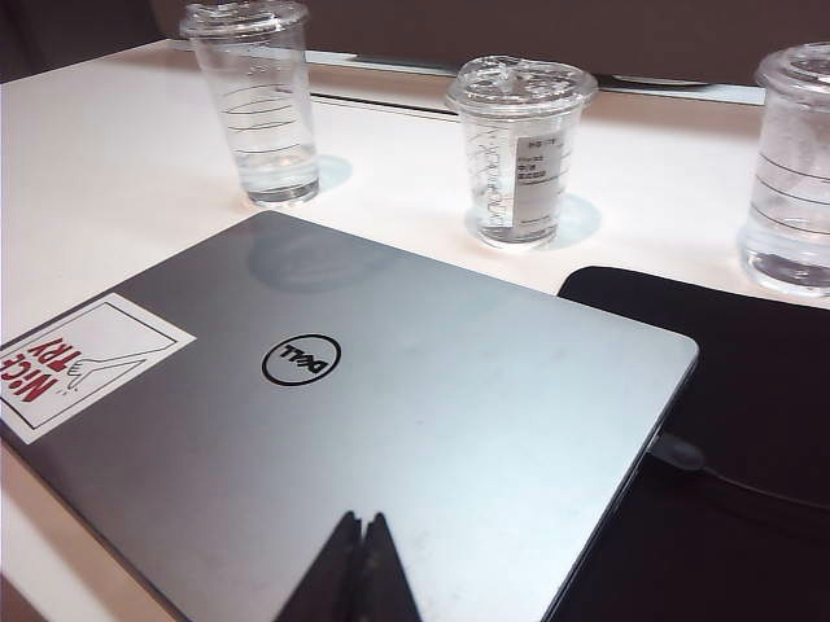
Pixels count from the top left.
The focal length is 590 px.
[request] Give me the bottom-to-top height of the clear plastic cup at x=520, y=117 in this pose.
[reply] The clear plastic cup at x=520, y=117 rises 11.0 cm from the tabletop.
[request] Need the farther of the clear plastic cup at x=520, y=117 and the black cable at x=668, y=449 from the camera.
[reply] Comparing the black cable at x=668, y=449 and the clear plastic cup at x=520, y=117, the more distant object is the clear plastic cup.
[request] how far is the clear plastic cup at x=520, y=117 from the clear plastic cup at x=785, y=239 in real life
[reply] A straight line from the clear plastic cup at x=785, y=239 to the clear plastic cup at x=520, y=117 would be 16.7 cm long.
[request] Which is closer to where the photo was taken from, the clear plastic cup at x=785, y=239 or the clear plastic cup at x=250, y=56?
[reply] Of the clear plastic cup at x=785, y=239 and the clear plastic cup at x=250, y=56, the lower depth value goes to the clear plastic cup at x=785, y=239.
